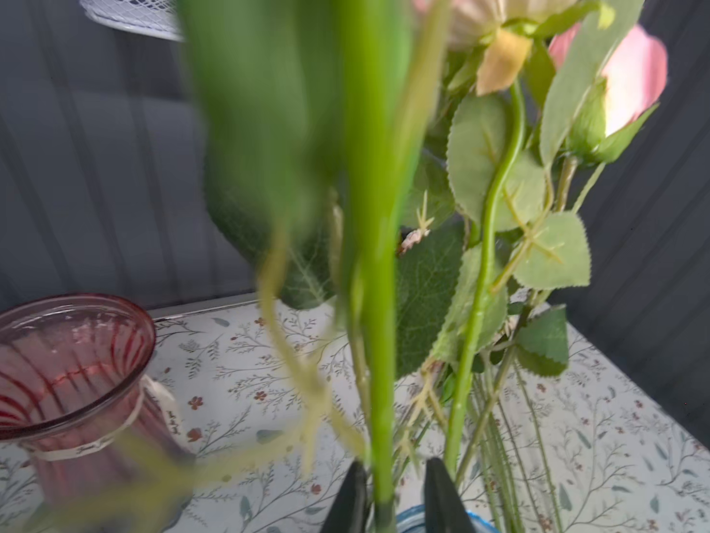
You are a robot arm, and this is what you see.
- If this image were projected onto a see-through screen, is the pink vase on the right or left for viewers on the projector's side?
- left
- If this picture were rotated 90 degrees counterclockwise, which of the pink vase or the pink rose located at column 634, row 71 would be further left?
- the pink rose
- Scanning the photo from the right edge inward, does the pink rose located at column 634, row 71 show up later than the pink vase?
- no
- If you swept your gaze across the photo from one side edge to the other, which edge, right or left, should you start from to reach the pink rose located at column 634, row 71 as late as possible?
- left
